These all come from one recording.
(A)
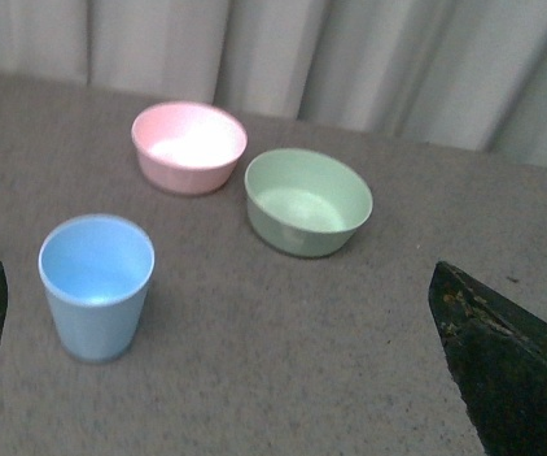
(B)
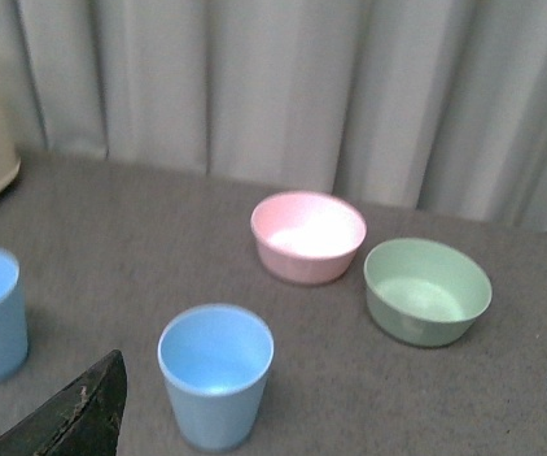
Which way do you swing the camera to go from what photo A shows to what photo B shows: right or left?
left
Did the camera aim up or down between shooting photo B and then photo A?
down
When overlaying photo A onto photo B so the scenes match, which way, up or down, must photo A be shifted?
down
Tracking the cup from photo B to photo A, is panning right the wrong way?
yes
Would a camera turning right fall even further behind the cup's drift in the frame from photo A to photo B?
no
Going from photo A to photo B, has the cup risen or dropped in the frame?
dropped
